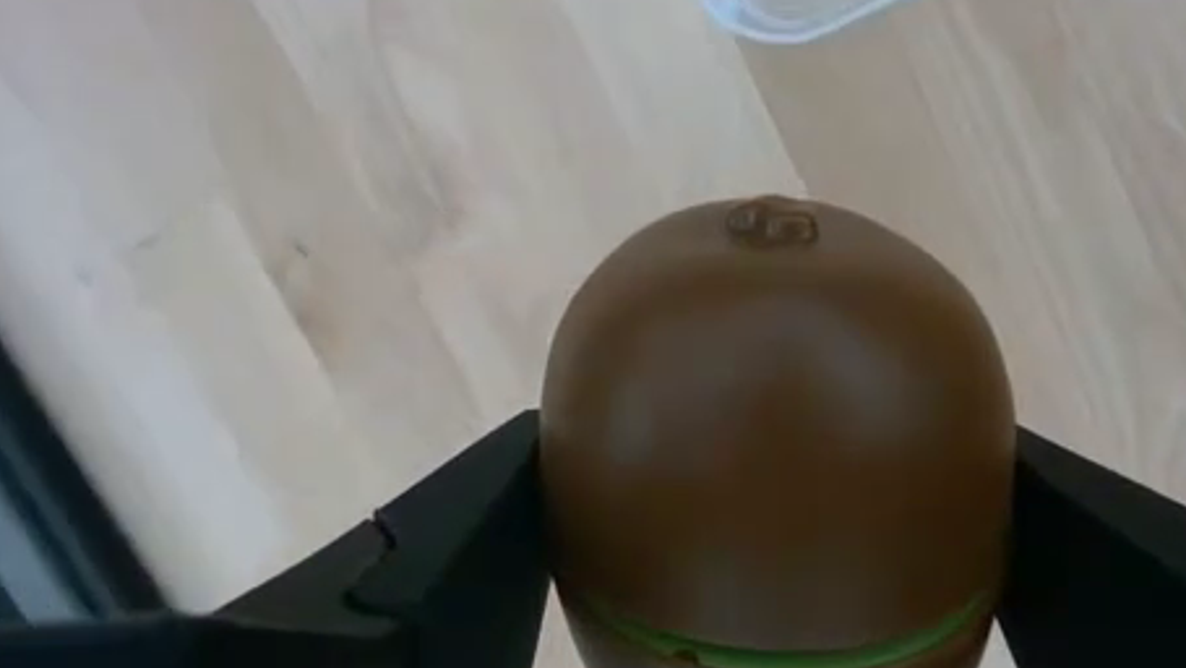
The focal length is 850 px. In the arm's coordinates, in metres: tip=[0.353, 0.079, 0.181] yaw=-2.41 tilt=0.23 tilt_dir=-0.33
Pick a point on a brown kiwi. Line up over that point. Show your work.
Brown kiwi: pixel (775, 450)
Going straight down, the gripper lands at: (778, 461)
Gap right in the image ≈ 0.001 m
Gap up in the image ≈ 0.011 m
Image right, in the arm's axes = (cos(yaw), sin(yaw)) = (cos(-2.41), sin(-2.41)) = (-0.744, -0.668)
Image up, in the arm's axes = (-sin(yaw), cos(yaw)) = (0.668, -0.744)
Move = gap right · image right + gap up · image up = 0.001 · (-0.744, -0.668) + 0.011 · (0.668, -0.744) = (0.007, -0.009) m
Target = tip + move = (0.353, 0.079) + (0.007, -0.009) = (0.360, 0.070) m
Distance to move = √(0.007² + (-0.009)²) = 0.011 m
Lined up before the move (within 0.02 m)? 0.011 < 0.02, so yes
